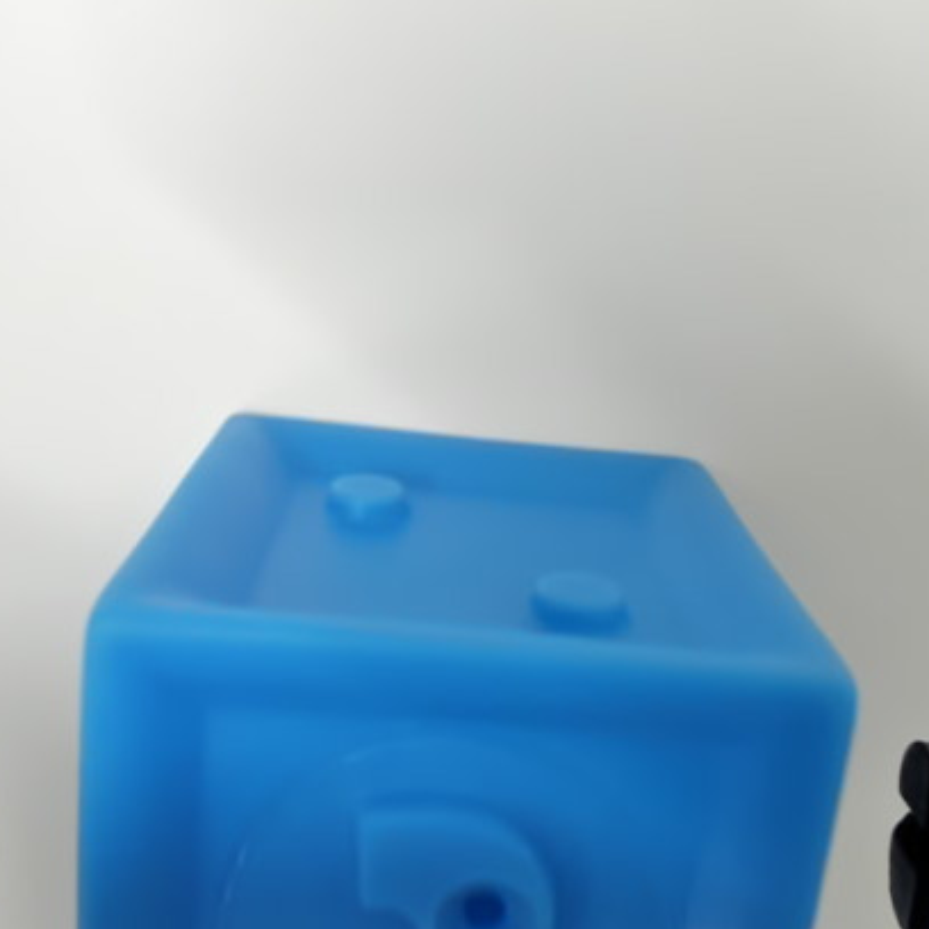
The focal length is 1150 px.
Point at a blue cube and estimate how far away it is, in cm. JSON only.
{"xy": [474, 722], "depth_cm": 8.7}
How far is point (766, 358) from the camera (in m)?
0.126
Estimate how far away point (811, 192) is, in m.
0.121
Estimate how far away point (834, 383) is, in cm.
12.6
